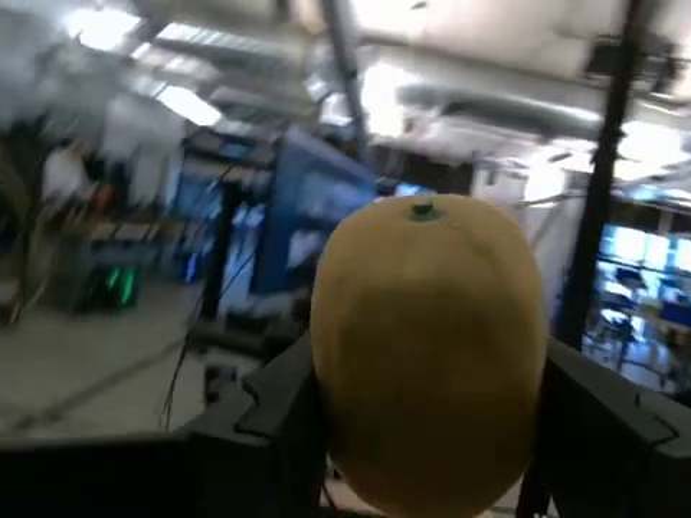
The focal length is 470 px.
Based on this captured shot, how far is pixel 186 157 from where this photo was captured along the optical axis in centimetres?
500.0

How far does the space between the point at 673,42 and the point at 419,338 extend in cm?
380.6

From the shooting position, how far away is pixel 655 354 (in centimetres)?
411.0

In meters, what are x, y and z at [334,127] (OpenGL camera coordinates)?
(-0.096, 1.289, -4.607)

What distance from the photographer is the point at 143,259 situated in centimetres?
488.8

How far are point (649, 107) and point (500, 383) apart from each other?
4567mm

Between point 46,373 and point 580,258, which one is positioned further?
point 46,373

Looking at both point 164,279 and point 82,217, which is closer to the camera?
point 82,217

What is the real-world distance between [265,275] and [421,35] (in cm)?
319.9

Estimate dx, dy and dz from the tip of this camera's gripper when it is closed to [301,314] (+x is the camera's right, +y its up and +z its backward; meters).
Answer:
(-0.077, -0.055, -0.532)

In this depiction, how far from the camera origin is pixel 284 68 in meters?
4.12

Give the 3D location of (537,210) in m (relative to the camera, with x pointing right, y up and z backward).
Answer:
(1.921, 0.480, -4.511)

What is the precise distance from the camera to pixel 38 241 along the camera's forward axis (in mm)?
4217

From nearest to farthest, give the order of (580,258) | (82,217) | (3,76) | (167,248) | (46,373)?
(580,258) < (46,373) < (3,76) < (82,217) < (167,248)

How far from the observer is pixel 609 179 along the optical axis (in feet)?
1.78

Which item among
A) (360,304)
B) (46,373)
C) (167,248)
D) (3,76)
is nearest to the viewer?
(360,304)

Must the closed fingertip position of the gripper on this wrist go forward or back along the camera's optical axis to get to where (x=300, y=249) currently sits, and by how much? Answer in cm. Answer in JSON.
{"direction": "forward", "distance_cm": 116.2}

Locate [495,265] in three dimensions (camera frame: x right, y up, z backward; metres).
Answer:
(0.026, -0.001, -0.077)

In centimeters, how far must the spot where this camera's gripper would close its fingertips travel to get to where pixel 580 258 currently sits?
52.7

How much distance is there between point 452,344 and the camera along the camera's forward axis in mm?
76

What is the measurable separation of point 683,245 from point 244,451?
5.52 meters

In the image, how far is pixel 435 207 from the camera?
0.274 ft

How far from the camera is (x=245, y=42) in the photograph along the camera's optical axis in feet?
12.81

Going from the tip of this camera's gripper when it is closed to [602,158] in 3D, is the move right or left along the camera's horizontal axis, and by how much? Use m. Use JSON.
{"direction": "right", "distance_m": 0.297}

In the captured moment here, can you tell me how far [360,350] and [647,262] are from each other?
212.12 inches

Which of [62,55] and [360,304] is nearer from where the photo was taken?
[360,304]

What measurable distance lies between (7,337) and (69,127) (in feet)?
6.03
